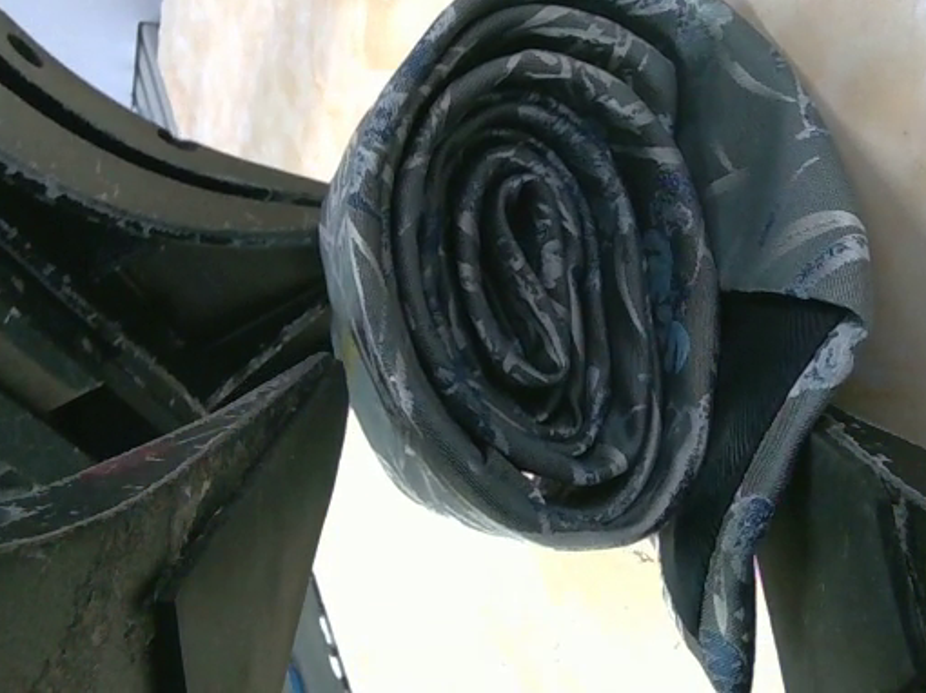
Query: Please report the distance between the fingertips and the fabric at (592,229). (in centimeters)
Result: 3.4 cm
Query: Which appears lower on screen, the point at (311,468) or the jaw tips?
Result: the point at (311,468)
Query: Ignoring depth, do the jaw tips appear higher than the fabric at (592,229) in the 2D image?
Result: no
